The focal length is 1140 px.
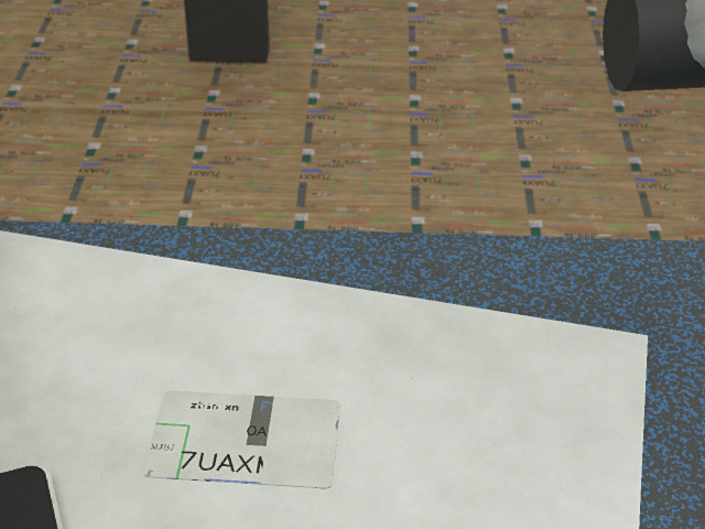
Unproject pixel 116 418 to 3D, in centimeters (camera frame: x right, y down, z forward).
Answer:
(-11.3, 7.3, 53.9)

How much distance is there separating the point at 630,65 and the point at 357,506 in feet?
0.818

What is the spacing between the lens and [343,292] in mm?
612

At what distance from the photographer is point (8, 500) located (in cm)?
49.0

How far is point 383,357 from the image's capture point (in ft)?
1.884

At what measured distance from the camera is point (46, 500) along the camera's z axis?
490mm

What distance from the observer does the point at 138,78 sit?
2500mm

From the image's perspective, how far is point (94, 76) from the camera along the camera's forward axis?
2.505 meters

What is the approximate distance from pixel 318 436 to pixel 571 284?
0.176 m

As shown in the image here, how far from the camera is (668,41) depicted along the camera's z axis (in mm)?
545

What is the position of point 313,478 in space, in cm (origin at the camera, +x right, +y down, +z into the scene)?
(-1.8, 9.7, 51.2)

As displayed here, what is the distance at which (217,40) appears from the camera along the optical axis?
8.271 ft
